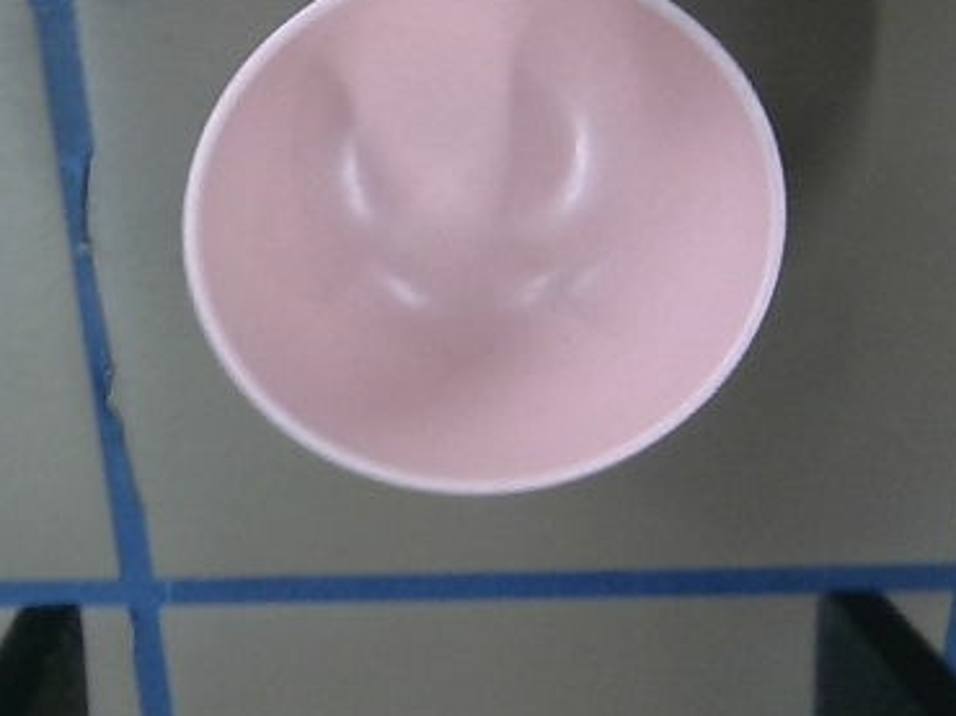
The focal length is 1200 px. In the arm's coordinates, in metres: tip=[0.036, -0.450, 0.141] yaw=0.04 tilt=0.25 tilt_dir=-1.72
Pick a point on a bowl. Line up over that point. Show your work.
Bowl: pixel (484, 208)
Spot straight below the gripper: (431, 228)
Gap right in the picture ~ 0.013 m
Gap up in the picture ~ 0.005 m
Picture right, in the arm's axes = (cos(yaw), sin(yaw)) = (cos(0.04), sin(0.04)) = (0.999, 0.040)
Picture up, in the arm's axes = (-sin(yaw), cos(yaw)) = (-0.040, 0.999)
Move = gap right * picture right + gap up * picture up = 0.013 * (0.999, 0.040) + 0.005 * (-0.040, 0.999) = (0.013, 0.006) m
New position = tip + move = (0.036, -0.450) + (0.013, 0.006) = (0.049, -0.444) m
Length of the move = sqrt(0.013**2 + 0.006**2) = 0.014 m
Lined up before the move (within 0.02 m)? 0.014 < 0.02, so yes
